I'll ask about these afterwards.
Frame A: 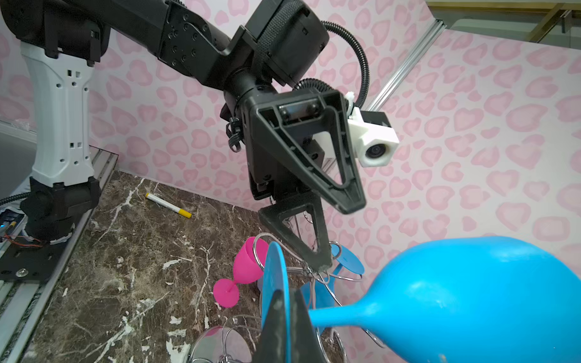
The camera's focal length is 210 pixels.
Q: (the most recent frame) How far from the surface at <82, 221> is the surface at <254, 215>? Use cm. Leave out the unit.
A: 53.6
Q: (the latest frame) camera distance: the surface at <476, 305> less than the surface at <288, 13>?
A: Yes
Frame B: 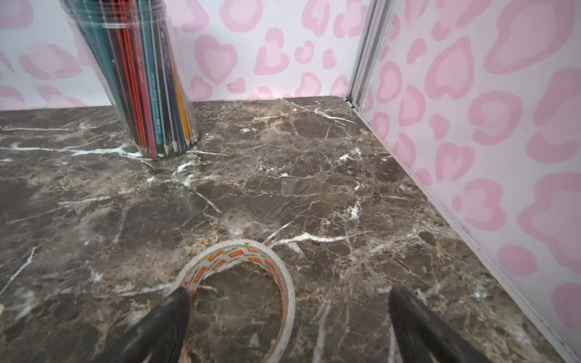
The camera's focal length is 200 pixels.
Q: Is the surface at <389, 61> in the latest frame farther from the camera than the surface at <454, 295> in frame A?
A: Yes
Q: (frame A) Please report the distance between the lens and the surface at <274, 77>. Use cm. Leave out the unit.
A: 22.0
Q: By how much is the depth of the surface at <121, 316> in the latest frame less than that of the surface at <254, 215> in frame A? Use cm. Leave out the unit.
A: 74.9
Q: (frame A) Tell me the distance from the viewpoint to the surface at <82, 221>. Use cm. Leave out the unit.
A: 47.2
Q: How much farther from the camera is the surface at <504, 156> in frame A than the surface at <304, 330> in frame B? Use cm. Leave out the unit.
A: 40.7
